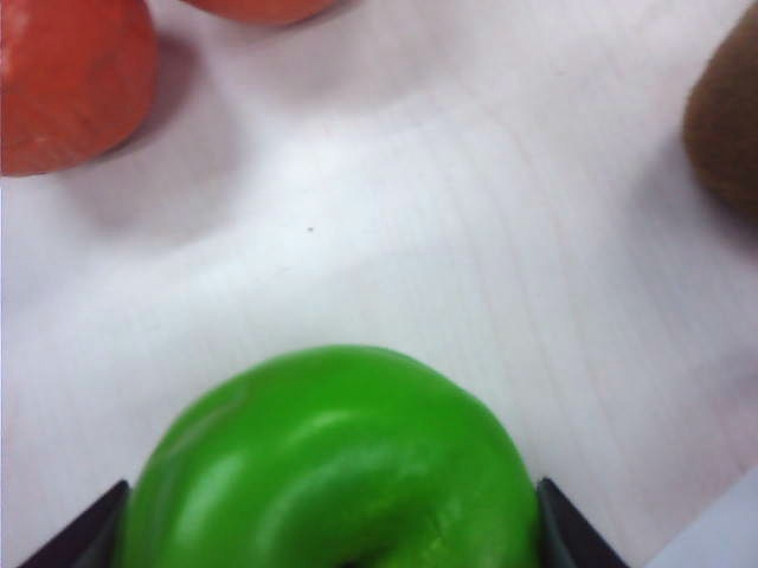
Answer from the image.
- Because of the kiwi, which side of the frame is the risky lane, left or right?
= right
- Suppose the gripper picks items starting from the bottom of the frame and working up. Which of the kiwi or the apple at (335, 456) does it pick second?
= the kiwi
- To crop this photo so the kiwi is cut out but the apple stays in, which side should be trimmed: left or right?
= right
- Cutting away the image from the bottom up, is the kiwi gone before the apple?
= no
